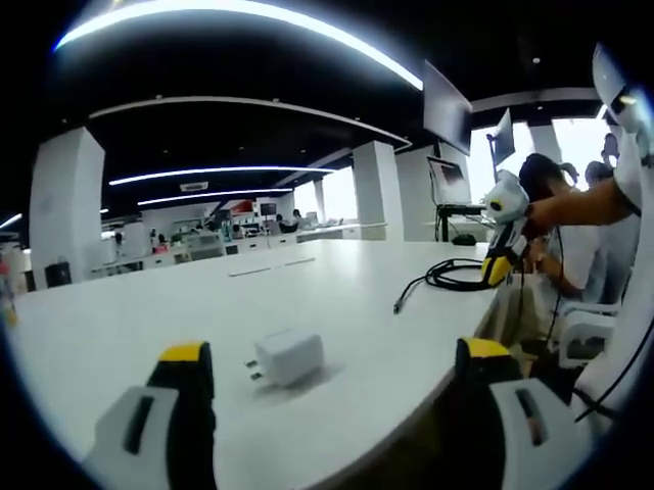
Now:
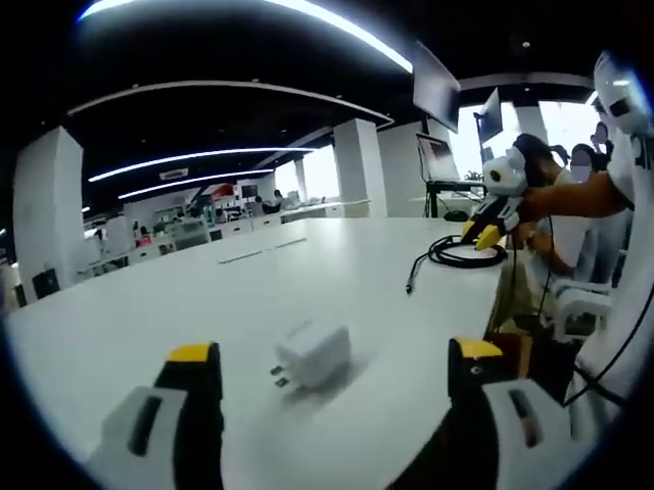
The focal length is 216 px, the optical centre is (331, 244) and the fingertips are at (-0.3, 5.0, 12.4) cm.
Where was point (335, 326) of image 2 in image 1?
[310, 333]
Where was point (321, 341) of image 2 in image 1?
[294, 344]
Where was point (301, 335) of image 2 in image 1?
[279, 337]
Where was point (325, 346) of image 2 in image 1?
[297, 349]
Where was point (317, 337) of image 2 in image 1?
[291, 340]
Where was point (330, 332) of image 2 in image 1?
[304, 337]
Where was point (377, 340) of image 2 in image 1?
[355, 351]
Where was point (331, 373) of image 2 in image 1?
[303, 374]
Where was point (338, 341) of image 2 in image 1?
[311, 346]
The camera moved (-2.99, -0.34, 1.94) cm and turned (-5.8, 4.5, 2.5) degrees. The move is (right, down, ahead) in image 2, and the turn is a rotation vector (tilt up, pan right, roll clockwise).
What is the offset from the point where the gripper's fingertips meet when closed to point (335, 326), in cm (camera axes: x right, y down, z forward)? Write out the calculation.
Match in image 1: (310, 333)
Lens distortion: small
Corrected for the turn = (310, 333) rotated by (5.8, -4.5, -2.5) degrees = (297, 310)
Parallax in x = 297 - 335 = -38 px
Pixels from centre = 297 - 331 = -34 px
Depth = (focal length × move right - pixels from centre × move ahead) / parallax = (216 × (-2.99) - (-34) × 1.94) / (-38) = (-645.84 - (-65.96)) / (-38) = -579.88 / (-38) = 15.3 cm
Right of the camera ≈ 0.3 cm
Down from the camera ≈ 6.1 cm
From the fingertips = (right, down, depth) - fingertips = (0.3, 6.1, 15.3) - (-0.3, 5.0, 12.4) = (0.6, 1.1, 2.9) cm
Would closing now pinch that exact spot? no
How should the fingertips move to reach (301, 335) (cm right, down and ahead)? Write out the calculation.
Match in image 1: (279, 337)
Lens distortion: too large to triangulate
Estimated depth ≈ 13.7 cm
Right of the camera ≈ -2.0 cm
Down from the camera ≈ 6.2 cm
From the fingertips = (right, down, depth) - fingertips = (-2.0, 6.2, 13.7) - (-0.3, 5.0, 12.4) = (-1.7, 1.2, 1.3) cm
Would closing now pinch that exact spot? maybe
